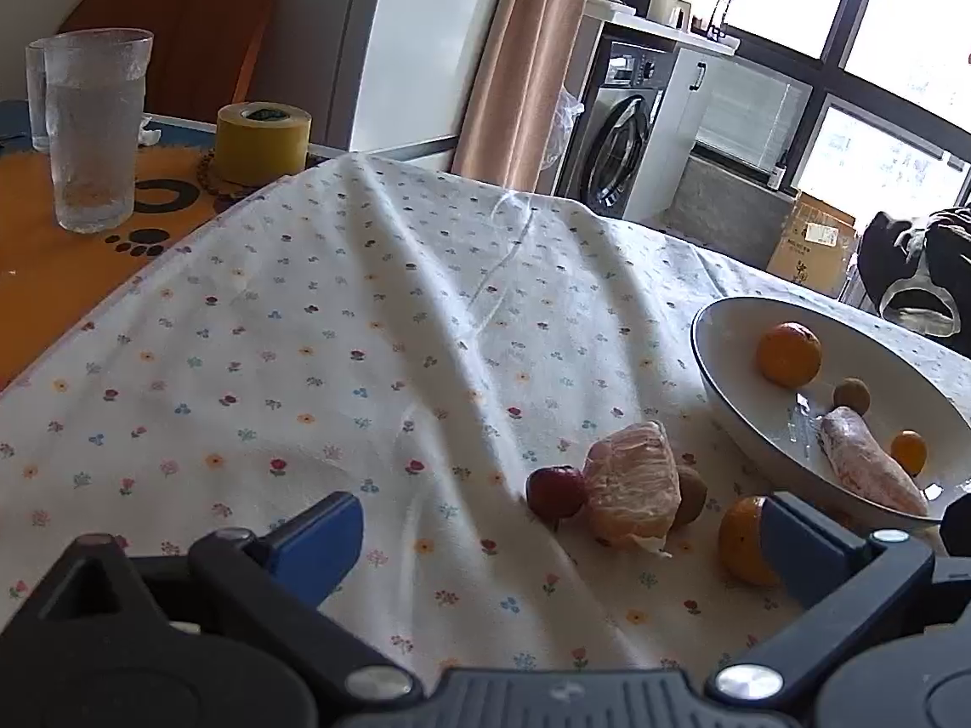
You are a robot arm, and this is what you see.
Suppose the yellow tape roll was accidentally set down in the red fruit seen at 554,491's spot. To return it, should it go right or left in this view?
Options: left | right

left

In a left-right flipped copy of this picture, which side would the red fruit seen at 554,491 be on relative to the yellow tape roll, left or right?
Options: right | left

left

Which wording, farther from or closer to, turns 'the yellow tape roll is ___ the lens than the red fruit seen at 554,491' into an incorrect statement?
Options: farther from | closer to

closer to

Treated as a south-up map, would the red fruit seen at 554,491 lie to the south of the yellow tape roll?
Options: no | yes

no

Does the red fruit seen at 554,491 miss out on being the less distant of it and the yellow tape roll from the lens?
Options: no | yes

no

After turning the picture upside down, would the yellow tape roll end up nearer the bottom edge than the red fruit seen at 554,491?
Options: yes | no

yes

